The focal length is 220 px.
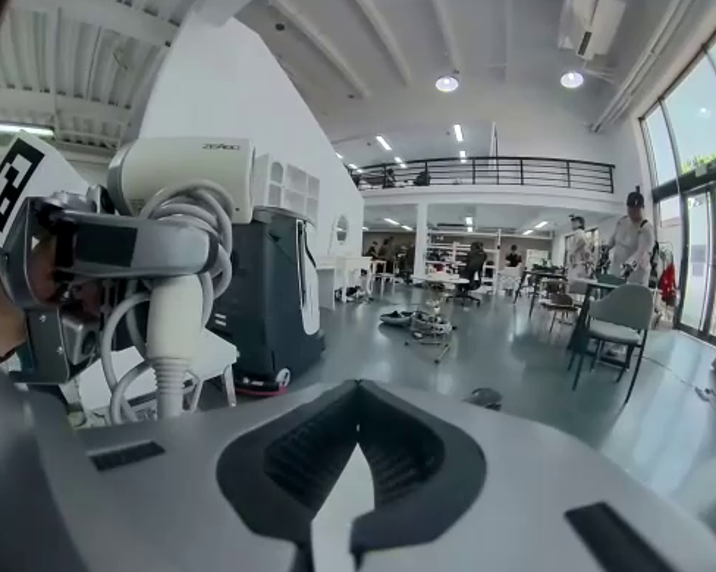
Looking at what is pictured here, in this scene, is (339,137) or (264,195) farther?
(339,137)

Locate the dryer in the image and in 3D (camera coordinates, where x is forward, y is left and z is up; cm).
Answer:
(184, 172), at (11.3, 11.6, 7.3)

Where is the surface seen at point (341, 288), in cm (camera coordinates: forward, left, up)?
(367.7, 28.3, -4.0)

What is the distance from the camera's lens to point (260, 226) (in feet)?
3.329

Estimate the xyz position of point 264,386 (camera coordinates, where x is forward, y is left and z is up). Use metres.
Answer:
(1.092, 0.498, -0.542)

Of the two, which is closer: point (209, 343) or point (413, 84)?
point (209, 343)

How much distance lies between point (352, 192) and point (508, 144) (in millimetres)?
4304

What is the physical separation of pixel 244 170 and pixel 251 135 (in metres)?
2.534

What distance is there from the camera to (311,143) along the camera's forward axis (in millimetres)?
2772

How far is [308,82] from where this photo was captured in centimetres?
432.8

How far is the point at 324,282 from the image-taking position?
118.21 inches

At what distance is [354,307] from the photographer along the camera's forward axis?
3.214 m

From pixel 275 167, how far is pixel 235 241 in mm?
1555

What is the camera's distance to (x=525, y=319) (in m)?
2.944

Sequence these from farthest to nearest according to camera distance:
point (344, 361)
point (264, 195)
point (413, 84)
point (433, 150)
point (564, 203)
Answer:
point (433, 150)
point (413, 84)
point (564, 203)
point (264, 195)
point (344, 361)

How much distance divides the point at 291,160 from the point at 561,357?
3739mm

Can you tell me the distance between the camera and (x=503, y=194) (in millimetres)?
4284

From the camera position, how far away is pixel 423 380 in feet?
4.723
